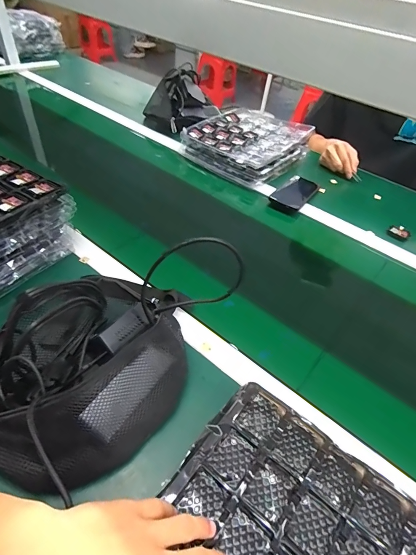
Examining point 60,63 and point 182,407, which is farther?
point 60,63

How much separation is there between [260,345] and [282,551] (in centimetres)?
26.3

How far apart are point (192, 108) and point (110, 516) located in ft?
3.331

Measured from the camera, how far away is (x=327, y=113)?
3.461 ft

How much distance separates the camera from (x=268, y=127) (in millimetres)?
1005

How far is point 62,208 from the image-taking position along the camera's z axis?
1.811 ft

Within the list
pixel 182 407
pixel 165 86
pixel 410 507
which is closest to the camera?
pixel 410 507

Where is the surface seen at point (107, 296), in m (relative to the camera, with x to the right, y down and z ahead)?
(-0.150, 0.029, 0.498)

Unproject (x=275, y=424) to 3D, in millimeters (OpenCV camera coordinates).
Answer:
(79, 173, 392)

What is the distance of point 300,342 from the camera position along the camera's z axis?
1.726 ft

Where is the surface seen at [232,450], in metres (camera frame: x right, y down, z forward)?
(0.027, 0.193, 0.371)

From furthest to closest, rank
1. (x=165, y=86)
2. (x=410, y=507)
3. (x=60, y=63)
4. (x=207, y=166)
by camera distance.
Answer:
(x=60, y=63) → (x=165, y=86) → (x=207, y=166) → (x=410, y=507)

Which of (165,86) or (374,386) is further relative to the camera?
(165,86)

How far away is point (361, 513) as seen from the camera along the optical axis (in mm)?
335

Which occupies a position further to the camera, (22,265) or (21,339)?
(22,265)

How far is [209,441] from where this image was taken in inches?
14.52

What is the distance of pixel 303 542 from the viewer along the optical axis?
1.039 ft

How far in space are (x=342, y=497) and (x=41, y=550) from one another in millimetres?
285

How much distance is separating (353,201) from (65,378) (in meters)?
0.765

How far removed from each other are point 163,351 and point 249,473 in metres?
0.167

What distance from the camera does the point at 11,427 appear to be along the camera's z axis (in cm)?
36.7

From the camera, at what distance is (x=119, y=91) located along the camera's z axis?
1.182 metres

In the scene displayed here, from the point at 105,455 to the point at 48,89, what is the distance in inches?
59.60
